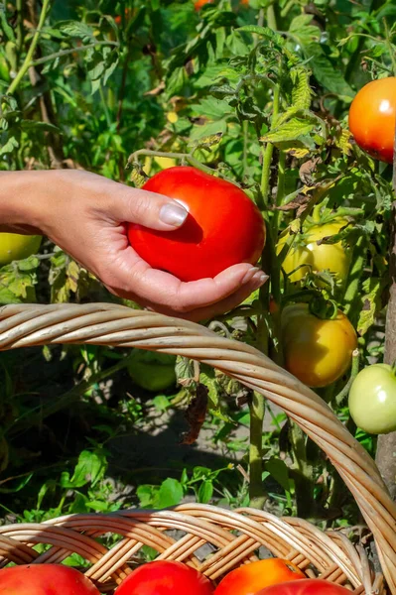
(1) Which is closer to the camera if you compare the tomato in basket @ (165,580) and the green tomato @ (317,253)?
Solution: The tomato in basket is closest.
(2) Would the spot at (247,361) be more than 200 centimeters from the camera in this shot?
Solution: no
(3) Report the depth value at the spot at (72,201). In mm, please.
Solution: Maybe 904 millimeters.
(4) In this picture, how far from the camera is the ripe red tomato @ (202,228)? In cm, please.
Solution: Depth: 82.7 centimeters.
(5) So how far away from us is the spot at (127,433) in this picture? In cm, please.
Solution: The depth is 134.4 centimeters.
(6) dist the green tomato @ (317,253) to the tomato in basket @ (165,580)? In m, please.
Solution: Estimated: 0.313 meters.
